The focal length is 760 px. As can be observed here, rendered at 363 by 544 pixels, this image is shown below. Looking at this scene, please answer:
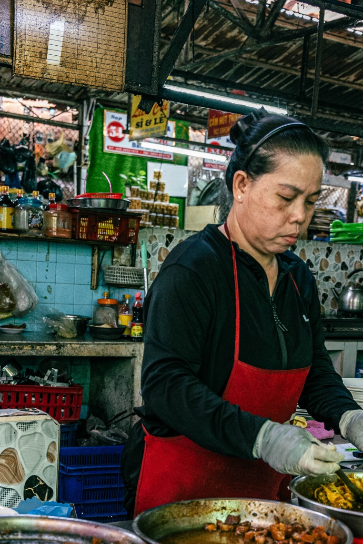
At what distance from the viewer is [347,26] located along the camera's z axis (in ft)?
25.9

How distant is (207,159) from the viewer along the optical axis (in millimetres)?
10824

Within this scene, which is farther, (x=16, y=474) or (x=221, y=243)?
(x=16, y=474)

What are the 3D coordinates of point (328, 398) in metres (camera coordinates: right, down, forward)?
(0.52, 0.45, 2.64)

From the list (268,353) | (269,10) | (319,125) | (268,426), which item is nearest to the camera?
(268,426)

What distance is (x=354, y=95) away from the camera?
1017 cm

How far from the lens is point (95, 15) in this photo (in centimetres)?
436

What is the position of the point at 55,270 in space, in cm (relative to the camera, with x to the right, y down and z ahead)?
(-102, 0, 628)

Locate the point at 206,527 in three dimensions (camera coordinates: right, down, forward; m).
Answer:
(0.06, 0.62, 1.78)

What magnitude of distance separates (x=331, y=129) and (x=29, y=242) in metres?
2.52

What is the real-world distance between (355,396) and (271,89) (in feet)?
22.7

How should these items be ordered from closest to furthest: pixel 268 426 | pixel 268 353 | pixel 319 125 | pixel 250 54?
pixel 268 426 < pixel 268 353 < pixel 319 125 < pixel 250 54

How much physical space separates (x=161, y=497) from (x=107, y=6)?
3.03 meters

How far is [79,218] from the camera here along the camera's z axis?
243 inches

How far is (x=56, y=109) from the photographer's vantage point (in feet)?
32.5

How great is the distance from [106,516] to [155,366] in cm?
312

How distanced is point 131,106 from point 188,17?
1200 mm

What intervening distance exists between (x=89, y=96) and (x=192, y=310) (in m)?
7.40

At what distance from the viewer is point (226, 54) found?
7510mm

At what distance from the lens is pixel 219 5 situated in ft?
23.0

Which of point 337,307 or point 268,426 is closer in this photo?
point 268,426

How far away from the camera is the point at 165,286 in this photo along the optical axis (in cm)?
229
